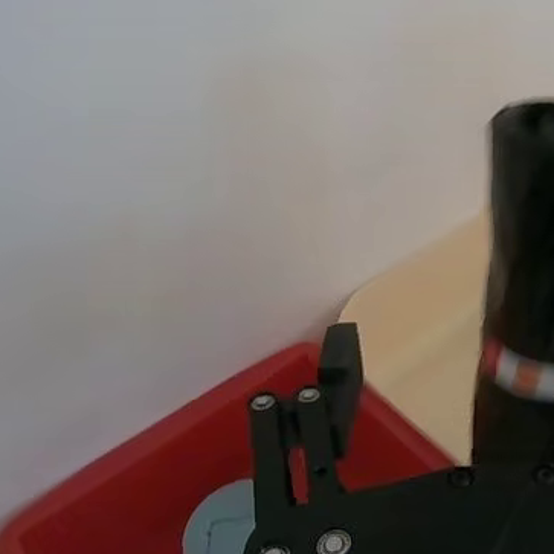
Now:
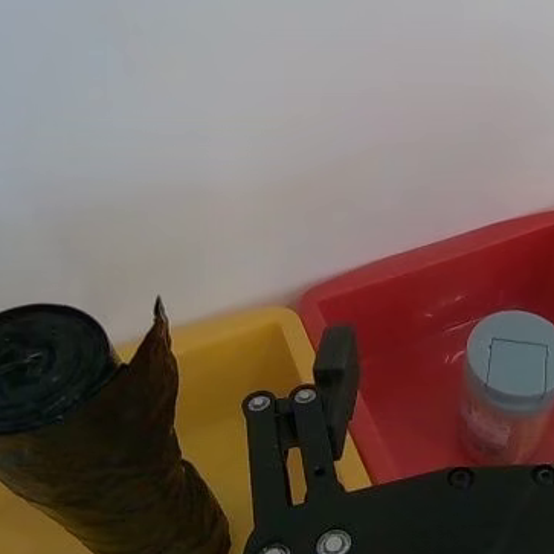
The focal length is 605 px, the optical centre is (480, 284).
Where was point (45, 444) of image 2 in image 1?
out of view
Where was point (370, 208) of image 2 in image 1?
[55, 419]
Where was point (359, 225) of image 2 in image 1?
[50, 438]
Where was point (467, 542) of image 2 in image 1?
on the gripper
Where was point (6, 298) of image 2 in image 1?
out of view
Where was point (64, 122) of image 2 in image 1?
out of view
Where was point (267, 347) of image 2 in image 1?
out of view
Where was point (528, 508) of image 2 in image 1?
on the gripper
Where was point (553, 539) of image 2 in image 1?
on the gripper
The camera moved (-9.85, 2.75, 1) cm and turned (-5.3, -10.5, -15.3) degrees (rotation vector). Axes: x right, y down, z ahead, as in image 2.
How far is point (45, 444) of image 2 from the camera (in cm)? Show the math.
In image 1: out of view, so can't triangulate
Depth by eye ≈ 16.1 cm
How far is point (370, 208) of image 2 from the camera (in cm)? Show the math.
In image 1: (55, 419)
Lens distortion: too large to triangulate
Depth by eye ≈ 31.4 cm
